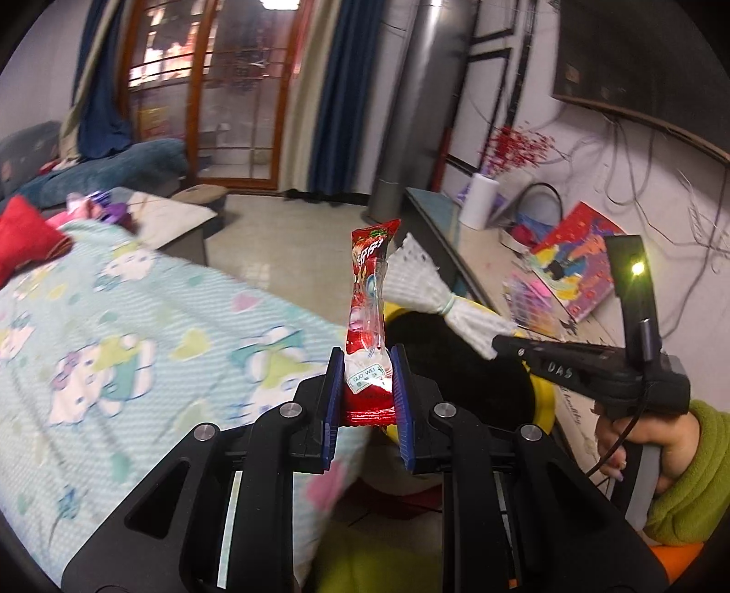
The photo places pixel (274,151) at a depth of 1.93m.
The z-distance from the camera to pixel (438,166) is 1.70m.
Going straight from pixel (354,394) to pixel (438,166) covers 1.90m.
Measured from the camera, pixel (354,394) is 0.10m away.
From pixel (318,531) to pixel (274,151) it is 2.32m.
Measured from the camera, pixel (265,277) sits behind pixel (294,348) by 1.00m.
The camera sees pixel (318,531) at a depth of 0.13m.
